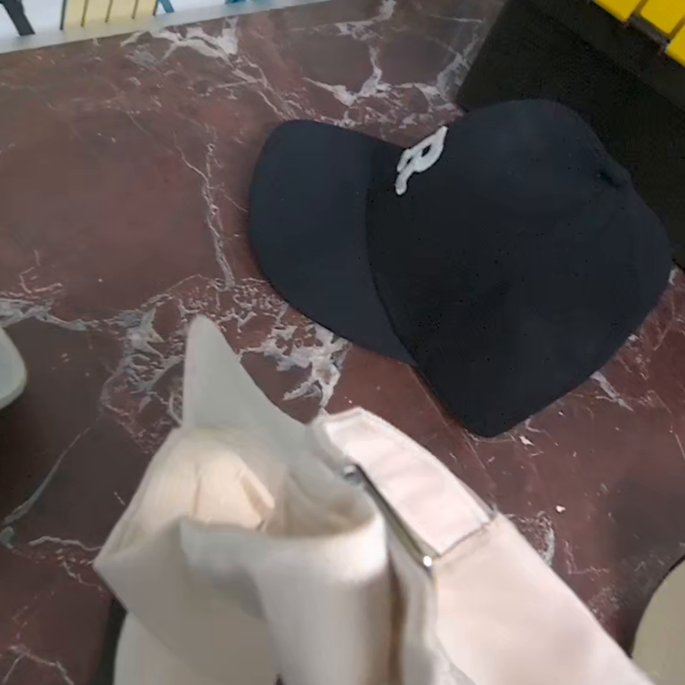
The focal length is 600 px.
the black cap @ (x=477, y=251) how wide
[metres]
Answer: 0.168 meters
Can u tell how long the black cap @ (x=477, y=251) is
[metres]
Answer: 0.237 meters
